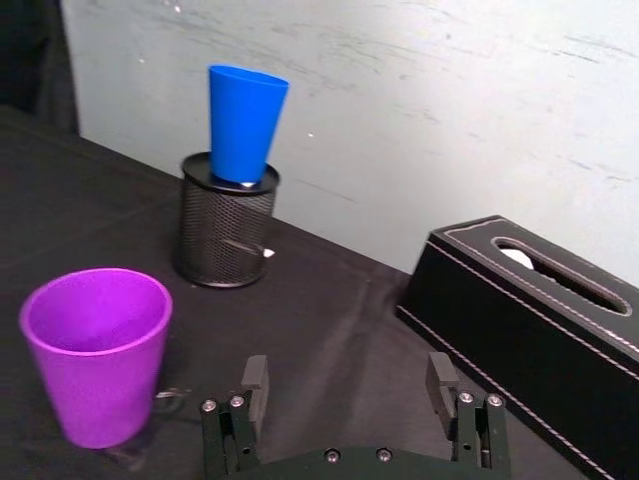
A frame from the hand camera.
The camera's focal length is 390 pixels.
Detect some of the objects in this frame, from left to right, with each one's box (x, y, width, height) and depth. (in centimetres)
1. purple cup: [20, 268, 152, 181]; 22.3 cm
2. black mesh pen holder: [174, 152, 106, 136]; 32.0 cm
3. blue cup: [209, 65, 80, 118]; 28.7 cm
4. black tissue box: [397, 216, 242, 264]; 27.7 cm

